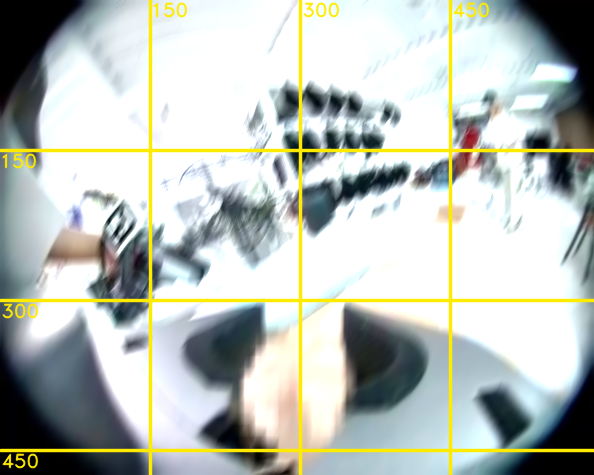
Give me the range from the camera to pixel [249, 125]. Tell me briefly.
About 48.8 inches.
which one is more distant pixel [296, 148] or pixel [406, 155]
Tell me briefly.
Pixel [406, 155] sits farther back.
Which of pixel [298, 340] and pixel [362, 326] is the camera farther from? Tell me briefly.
It would be pixel [298, 340].
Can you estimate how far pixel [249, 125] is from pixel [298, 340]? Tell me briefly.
Straight line: 70.8 inches.
